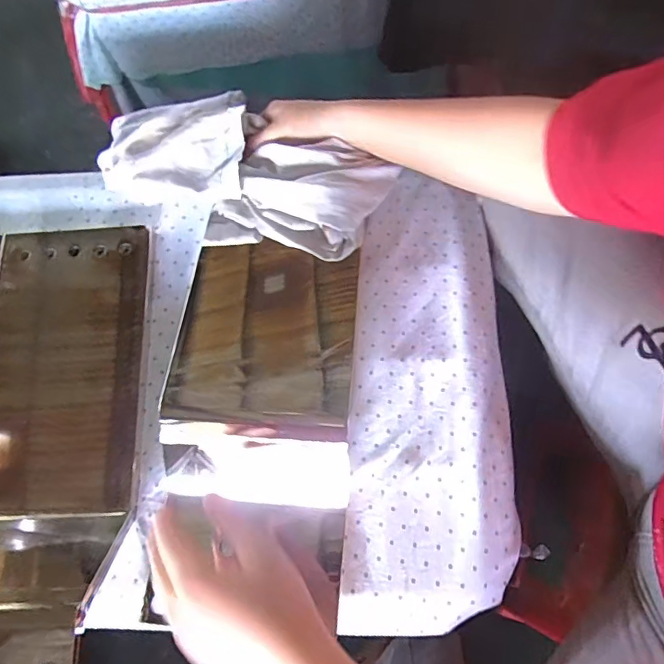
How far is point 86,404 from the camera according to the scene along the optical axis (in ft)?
1.423

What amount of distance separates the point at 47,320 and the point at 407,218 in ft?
1.171

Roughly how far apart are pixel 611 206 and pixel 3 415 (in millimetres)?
492

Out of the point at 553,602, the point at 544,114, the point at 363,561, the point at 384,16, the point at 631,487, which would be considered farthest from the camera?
the point at 384,16

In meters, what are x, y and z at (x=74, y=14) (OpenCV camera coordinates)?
(-0.355, -0.437, 0.669)

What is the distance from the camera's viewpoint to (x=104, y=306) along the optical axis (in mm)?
461

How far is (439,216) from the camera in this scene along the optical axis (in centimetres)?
46.9

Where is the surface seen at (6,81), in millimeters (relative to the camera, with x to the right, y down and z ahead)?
(-674, -520, 1006)

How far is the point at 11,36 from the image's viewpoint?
98.9 cm

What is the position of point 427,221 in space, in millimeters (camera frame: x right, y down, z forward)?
(92, -107, 469)

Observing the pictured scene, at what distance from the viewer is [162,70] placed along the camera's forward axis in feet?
2.428

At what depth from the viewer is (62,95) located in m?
1.063

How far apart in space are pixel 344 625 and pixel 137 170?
41.6 centimetres

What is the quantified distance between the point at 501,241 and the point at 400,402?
183 millimetres

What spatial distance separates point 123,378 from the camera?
446mm

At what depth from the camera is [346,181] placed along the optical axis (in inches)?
16.83

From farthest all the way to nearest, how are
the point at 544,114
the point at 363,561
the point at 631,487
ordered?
the point at 631,487
the point at 363,561
the point at 544,114

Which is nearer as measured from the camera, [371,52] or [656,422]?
[656,422]

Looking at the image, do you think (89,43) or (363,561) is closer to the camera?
(363,561)

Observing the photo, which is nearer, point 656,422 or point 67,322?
point 656,422

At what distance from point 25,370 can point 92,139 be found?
0.875 metres

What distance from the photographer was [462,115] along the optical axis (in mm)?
376
